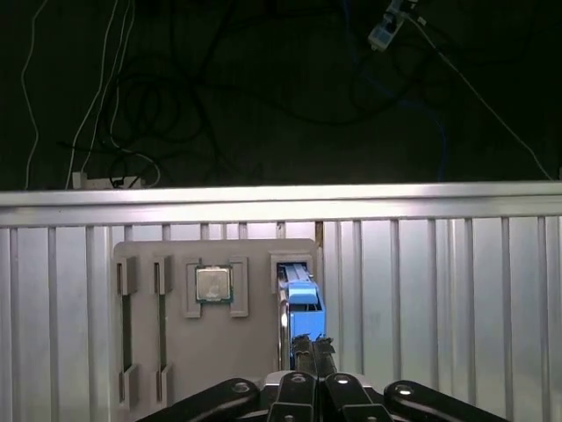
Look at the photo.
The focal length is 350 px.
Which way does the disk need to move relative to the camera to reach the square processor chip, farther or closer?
farther
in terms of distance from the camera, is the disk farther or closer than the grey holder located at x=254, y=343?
closer
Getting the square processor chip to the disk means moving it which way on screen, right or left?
right
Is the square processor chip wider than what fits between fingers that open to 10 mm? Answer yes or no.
yes
